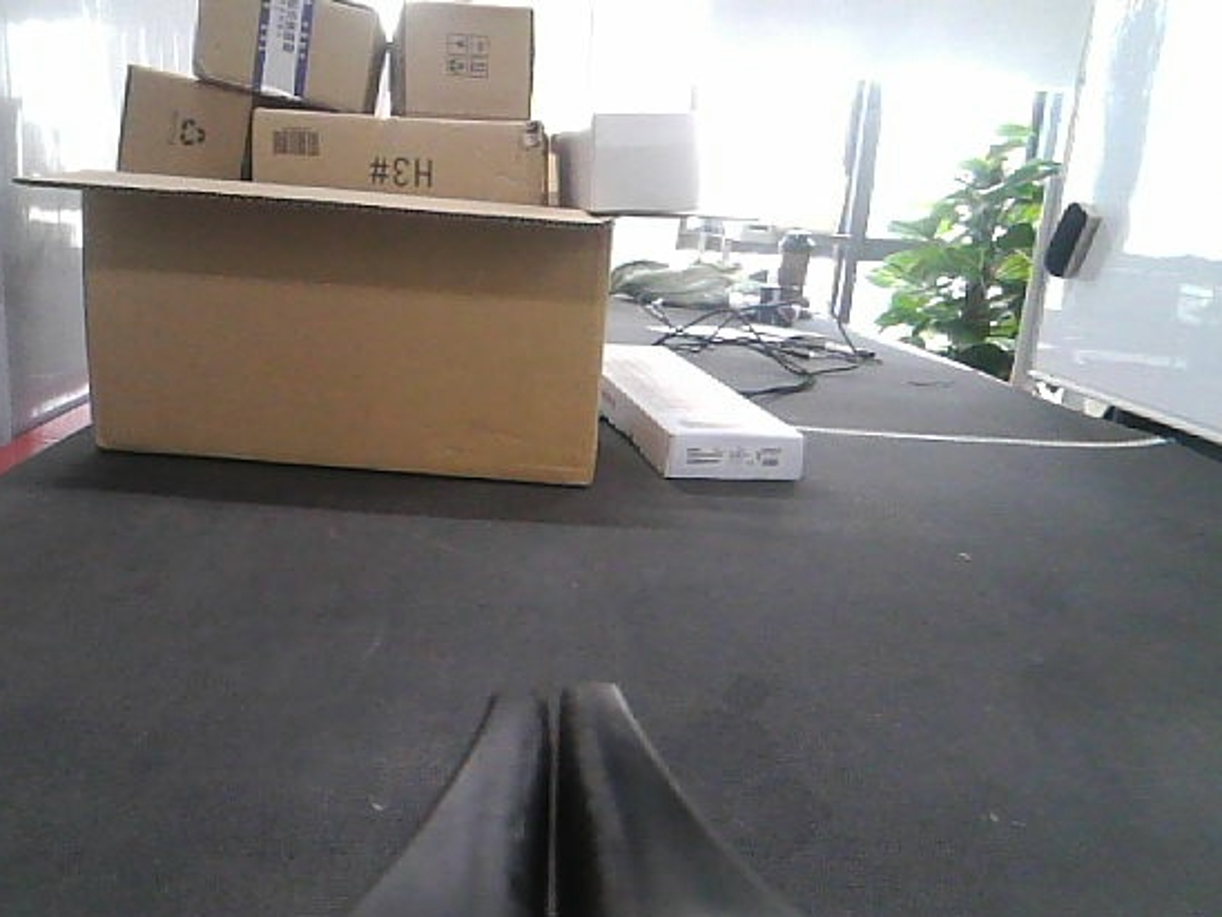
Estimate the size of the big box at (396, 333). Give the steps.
Physical size ≈ 43.6 cm
Opposite edges: (87, 309), (600, 349)
Apparent size = √((600 − 87)² + (349 − 309)²) = 515 px
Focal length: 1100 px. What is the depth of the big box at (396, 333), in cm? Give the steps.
Depth = focal length × physical size ÷ apparent size = 1100 × 43.6 ÷ 515 = 93.1 cm
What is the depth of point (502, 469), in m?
0.988
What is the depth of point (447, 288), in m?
0.933
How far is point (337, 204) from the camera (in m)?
0.851
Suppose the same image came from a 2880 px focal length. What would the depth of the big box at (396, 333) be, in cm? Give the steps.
Depth = focal length × physical size ÷ apparent size = 2880 × 43.6 ÷ 515 = 243.8 cm
